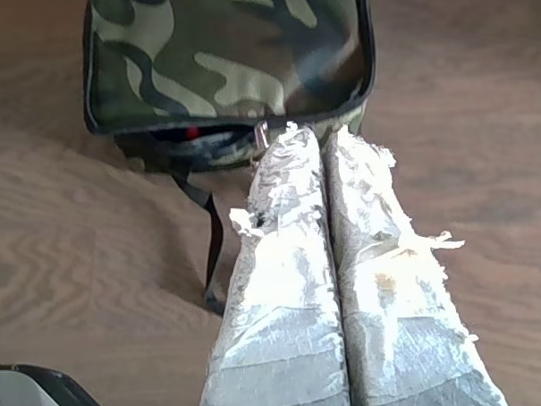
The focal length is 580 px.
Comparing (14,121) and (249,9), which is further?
(14,121)

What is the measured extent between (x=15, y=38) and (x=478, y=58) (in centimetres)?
67.0

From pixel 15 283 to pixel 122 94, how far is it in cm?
30.3

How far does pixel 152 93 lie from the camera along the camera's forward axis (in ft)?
2.003

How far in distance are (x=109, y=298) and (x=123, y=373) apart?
9.3 cm

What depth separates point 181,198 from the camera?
2.483 ft

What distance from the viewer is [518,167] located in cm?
73.8

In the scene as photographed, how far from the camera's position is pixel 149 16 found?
63.3 cm

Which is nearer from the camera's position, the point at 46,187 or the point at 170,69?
the point at 170,69

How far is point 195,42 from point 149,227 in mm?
252

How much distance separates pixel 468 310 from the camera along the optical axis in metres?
0.690

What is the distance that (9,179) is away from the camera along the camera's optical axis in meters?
0.781

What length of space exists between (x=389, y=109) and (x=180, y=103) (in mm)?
306

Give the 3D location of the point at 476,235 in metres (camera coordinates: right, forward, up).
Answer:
(0.255, 0.716, -0.041)

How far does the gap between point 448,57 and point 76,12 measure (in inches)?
21.49

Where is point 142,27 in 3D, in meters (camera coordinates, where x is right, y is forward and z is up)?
(-0.141, 0.630, 0.193)

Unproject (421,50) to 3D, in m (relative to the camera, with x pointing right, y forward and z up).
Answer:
(0.211, 0.798, 0.213)

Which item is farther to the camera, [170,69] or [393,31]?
[393,31]

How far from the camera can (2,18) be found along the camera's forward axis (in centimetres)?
86.0

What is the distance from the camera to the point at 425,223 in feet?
2.377

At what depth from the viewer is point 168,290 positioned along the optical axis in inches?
28.42
